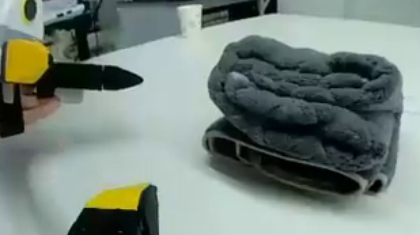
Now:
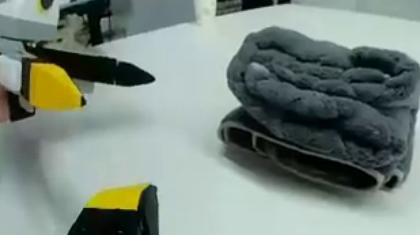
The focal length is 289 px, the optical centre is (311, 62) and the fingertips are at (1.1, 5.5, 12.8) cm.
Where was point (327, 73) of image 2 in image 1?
[306, 80]
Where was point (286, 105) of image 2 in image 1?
[266, 113]
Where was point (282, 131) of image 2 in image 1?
[263, 138]
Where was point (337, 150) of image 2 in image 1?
[318, 155]
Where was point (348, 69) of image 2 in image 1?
[327, 75]
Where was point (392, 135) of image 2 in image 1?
[372, 139]
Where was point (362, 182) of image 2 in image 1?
[346, 187]
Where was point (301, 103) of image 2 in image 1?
[280, 111]
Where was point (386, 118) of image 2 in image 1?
[366, 122]
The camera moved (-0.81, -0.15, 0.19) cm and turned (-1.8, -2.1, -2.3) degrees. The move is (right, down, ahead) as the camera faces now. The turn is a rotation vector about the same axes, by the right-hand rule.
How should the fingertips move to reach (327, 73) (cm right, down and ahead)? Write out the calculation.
Same point in image 1: (306, 80)
Lens distortion: small
Without the rotation = (306, 80) rotated by (1.8, 2.1, 2.3) degrees = (316, 71)
Shift in x = 316 - 327 = -11 px
Pixels from centre = 316 - 311 = 5 px
Depth = (focal length * move right - pixels from centre * move ahead) / shift = (289 * (-0.81) - 5 * 0.19) / (-11) = (-234.09 - 0.95) / (-11) = -235.04 / (-11) = 21.4 cm
Right of the camera = (x - centre x) * depth / focal length = (327 - 311) * 21.4 / 289 = 1.2 cm
Down from the camera = (y - centre y) * depth / focal length = (73 - 62) * 21.4 / 289 = 0.8 cm
From the fingertips = (right, down, depth) - fingertips = (1.2, 0.8, 21.4) - (1.1, 5.5, 12.8) = (0.1, -4.7, 8.6) cm
Is that point where the fingertips would close? no
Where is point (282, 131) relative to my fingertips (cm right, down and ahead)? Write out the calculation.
Same point in image 1: (263, 138)
Lens distortion: small
Without the rotation = (263, 138) rotated by (1.8, 2.1, 2.3) degrees = (271, 126)
Shift in x = 271 - 282 = -11 px
Pixels from centre = 271 - 311 = -40 px
Depth = (focal length * move right - pixels from centre * move ahead) / shift = (289 * (-0.81) - (-40) * 0.19) / (-11) = (-234.09 - (-7.6)) / (-11) = -226.49 / (-11) = 20.6 cm
Right of the camera: about -2.2 cm
Down from the camera: about 5.0 cm
From the fingertips = (right, down, depth) - fingertips = (-2.2, 5.0, 20.6) - (1.1, 5.5, 12.8) = (-3.3, -0.5, 7.8) cm
Is that point where the fingertips would close? no
